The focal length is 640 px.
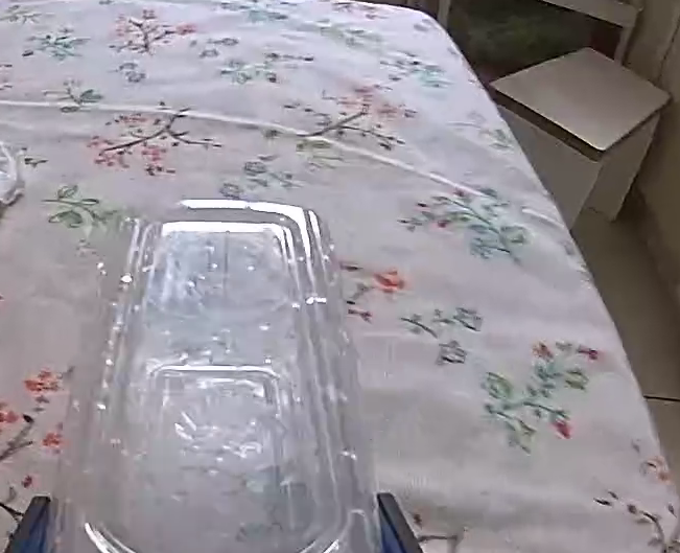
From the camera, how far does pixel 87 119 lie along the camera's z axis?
0.27 metres

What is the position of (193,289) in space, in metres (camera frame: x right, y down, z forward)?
(-0.032, 0.003, 0.140)

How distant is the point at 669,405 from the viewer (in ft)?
2.60

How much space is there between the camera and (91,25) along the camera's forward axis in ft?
1.13

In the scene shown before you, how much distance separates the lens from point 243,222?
161 millimetres

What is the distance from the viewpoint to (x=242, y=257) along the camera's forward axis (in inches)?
5.93

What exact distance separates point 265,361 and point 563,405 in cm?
11.0

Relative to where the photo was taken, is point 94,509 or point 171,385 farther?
point 171,385

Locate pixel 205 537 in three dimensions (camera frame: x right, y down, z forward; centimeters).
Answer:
(-2.1, 4.3, 9.7)

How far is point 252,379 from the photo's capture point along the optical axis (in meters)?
0.12

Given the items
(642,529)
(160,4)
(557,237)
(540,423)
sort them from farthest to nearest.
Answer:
(160,4)
(557,237)
(540,423)
(642,529)

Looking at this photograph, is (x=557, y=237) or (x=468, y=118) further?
(x=468, y=118)

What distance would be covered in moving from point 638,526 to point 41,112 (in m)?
0.29

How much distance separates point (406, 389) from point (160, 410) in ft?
0.29

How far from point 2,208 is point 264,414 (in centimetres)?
15.7

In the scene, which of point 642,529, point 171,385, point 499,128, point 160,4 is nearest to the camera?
point 171,385

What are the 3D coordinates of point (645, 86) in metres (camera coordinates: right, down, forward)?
(0.499, -0.311, 0.922)

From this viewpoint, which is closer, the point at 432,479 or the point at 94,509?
the point at 94,509

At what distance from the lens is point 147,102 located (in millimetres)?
283

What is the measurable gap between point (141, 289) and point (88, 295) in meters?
0.07

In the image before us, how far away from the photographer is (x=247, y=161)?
0.26 metres

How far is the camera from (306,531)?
10.1 centimetres

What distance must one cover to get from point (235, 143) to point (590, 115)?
65.6 centimetres
